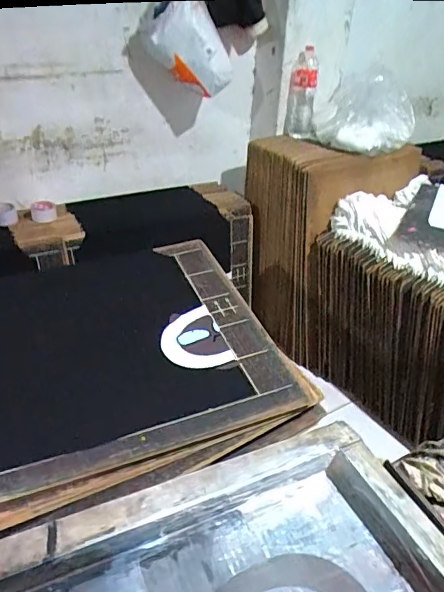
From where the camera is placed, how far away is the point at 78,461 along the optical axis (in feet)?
2.376

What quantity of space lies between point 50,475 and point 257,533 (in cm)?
36.2

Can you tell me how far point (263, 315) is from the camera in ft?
6.604

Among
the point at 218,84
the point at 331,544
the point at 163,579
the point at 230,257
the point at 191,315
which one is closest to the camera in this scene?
the point at 163,579

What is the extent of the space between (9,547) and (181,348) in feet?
1.827

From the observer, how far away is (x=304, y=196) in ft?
5.363

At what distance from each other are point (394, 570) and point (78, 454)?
0.485 meters

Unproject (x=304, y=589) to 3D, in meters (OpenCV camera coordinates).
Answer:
(0.083, 0.297, 0.463)

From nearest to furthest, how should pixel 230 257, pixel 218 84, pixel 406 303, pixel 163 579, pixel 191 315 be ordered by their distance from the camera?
pixel 163 579, pixel 191 315, pixel 406 303, pixel 218 84, pixel 230 257

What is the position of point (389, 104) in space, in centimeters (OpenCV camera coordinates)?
(59.2, -67.3, 161.0)

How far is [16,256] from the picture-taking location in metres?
1.384

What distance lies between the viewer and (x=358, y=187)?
1.730 metres

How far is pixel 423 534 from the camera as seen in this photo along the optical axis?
1.598ft

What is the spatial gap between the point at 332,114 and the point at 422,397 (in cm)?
105.0

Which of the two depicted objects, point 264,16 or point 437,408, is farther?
point 264,16

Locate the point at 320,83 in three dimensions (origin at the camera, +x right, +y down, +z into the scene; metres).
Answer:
(0.377, -0.812, 1.747)

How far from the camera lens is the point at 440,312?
4.403ft

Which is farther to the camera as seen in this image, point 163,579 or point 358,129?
point 358,129

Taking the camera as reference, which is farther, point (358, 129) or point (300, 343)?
point (300, 343)

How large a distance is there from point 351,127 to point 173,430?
1316 mm

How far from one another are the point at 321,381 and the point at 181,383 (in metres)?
1.059

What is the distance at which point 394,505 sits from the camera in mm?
515

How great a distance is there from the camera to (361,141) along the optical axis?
1.673 m
